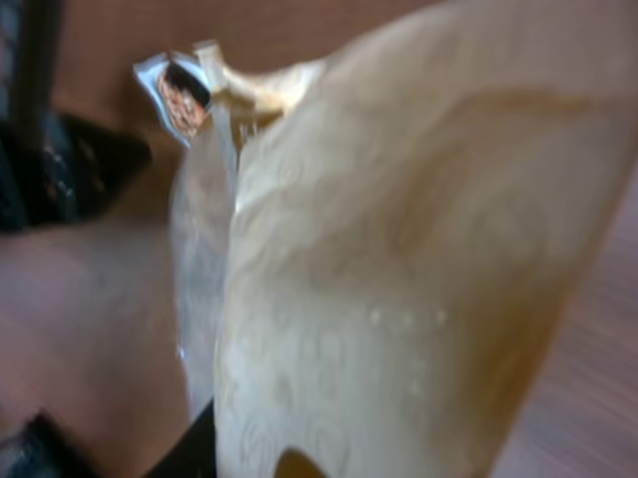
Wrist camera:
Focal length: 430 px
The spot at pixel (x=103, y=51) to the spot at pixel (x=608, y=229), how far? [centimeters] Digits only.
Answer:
44.4
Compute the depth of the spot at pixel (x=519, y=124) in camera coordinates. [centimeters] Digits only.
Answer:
24.0
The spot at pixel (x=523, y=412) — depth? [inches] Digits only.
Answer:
9.7
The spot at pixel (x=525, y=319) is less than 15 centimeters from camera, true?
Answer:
no
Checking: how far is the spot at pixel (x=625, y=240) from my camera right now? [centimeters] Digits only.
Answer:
21.7
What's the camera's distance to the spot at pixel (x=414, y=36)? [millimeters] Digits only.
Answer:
265
